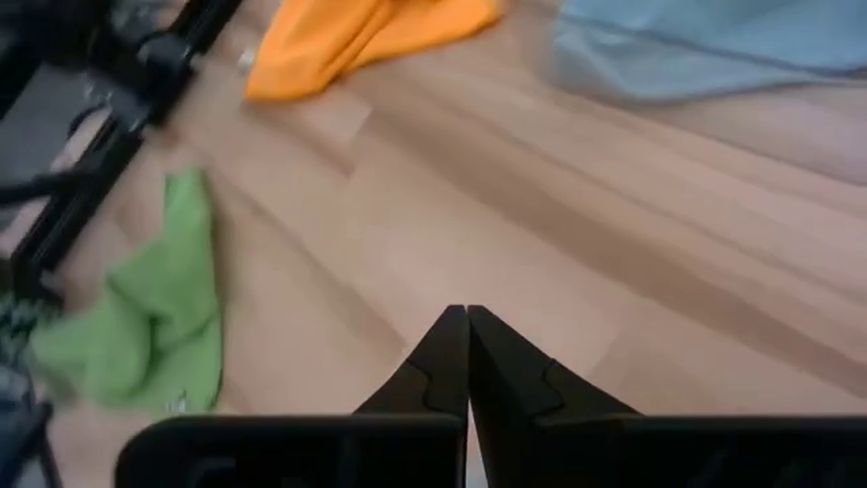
Suppose the image is mirrored so that its left and right trade places. Is the light blue towel at (718,46) then on the left or right side?
left
Is more or less of the light blue towel at (718,46) found on the photo's left half than on its right half?
less
